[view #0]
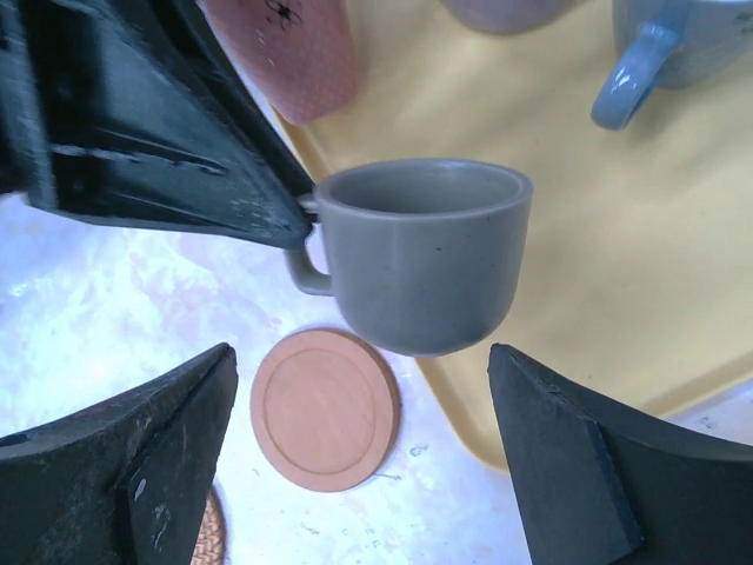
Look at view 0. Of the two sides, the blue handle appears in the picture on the right.
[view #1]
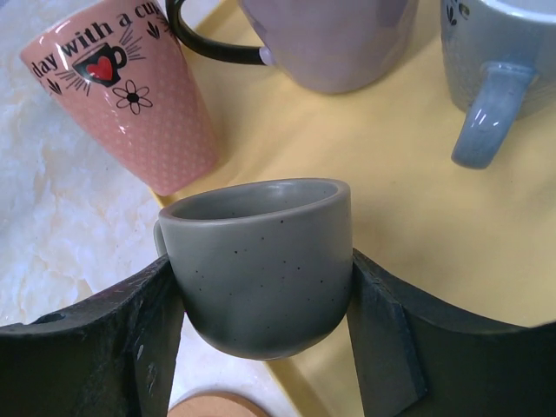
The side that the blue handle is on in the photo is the right.
